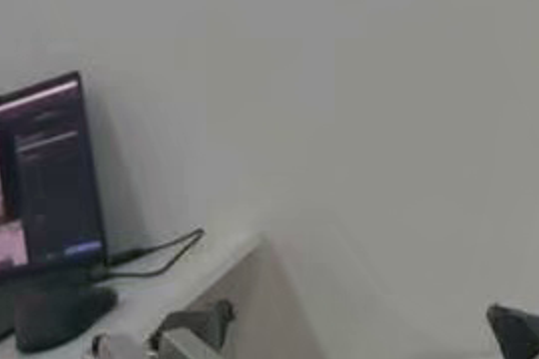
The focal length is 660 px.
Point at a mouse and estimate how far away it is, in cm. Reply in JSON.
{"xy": [57, 313], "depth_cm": 58.4}
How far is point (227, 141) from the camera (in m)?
0.826
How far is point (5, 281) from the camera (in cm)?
87.6
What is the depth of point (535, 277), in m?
0.744
